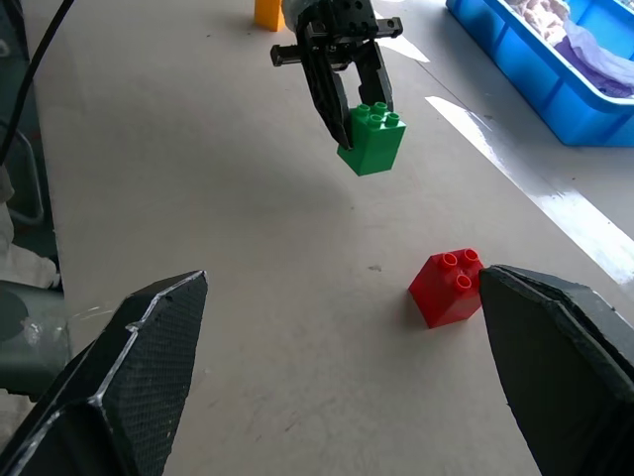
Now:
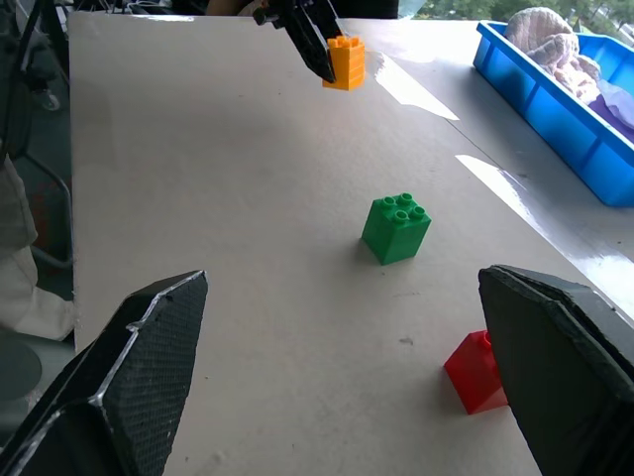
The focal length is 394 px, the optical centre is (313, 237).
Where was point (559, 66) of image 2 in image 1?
[529, 7]
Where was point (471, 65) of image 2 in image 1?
[443, 6]
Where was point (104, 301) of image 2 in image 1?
[85, 239]
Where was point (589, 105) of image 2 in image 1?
[555, 46]
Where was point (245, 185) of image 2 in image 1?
[217, 127]
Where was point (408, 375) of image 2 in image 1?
[376, 297]
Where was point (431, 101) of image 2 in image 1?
[401, 42]
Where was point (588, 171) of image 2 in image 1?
[550, 111]
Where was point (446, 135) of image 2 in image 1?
[416, 77]
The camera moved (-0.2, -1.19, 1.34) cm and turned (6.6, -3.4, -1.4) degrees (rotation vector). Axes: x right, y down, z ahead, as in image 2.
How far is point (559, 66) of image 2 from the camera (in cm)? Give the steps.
In image 1: (529, 7)
Lens distortion: small
With the camera's turn undone = (529, 7) rotated by (-6.6, 3.4, 1.4) degrees = (552, 63)
Shift in x = 552 - 559 = -7 px, too small to triangulate
Depth by eye ≈ 51.0 cm
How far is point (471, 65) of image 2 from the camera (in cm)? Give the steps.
In image 1: (443, 6)
Lens distortion: small
With the camera's turn undone = (443, 6) rotated by (-6.6, 3.4, 1.4) degrees = (466, 63)
Shift in x = 466 - 471 = -5 px, too small to triangulate
Depth by eye ≈ 58.4 cm
